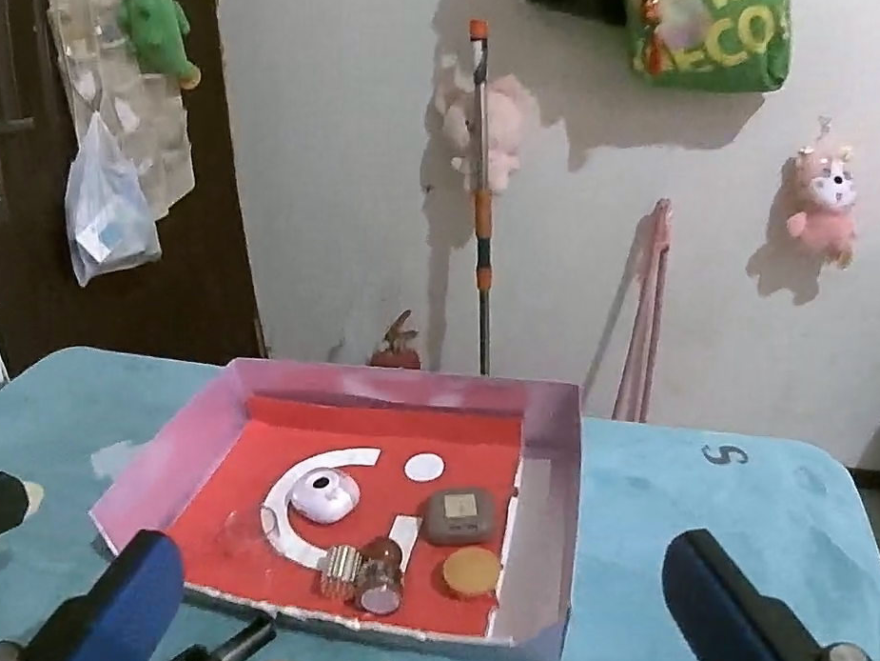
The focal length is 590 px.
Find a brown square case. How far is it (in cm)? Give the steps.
Pixel: (460, 517)
Endpoints: (421, 517), (494, 517)
Size in the image = 494 - 421 = 73 px
True size ≈ 5.1 cm
Distance from the camera = focal length * true size / size in the image = 590 * 5.1 / 73 = 41.2 cm
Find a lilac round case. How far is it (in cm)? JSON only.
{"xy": [325, 495], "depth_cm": 42.2}
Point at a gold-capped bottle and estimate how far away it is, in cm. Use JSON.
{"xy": [370, 572], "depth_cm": 35.3}
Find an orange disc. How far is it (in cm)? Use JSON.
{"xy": [470, 574], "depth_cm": 35.7}
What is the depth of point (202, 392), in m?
0.475
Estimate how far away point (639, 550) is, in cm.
38.4
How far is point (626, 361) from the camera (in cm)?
135.6
